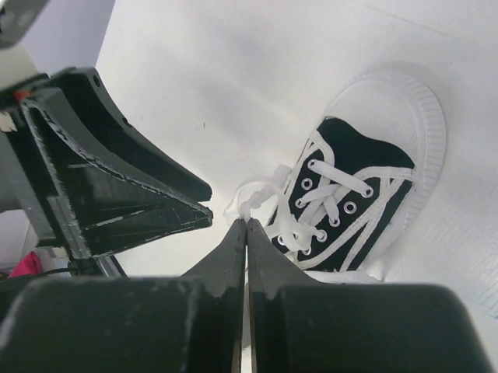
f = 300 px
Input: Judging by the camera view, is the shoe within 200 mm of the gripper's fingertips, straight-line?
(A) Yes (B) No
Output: (A) Yes
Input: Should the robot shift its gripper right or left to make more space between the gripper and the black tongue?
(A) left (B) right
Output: (A) left
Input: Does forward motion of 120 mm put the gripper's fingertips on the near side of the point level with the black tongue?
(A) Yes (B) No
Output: (B) No
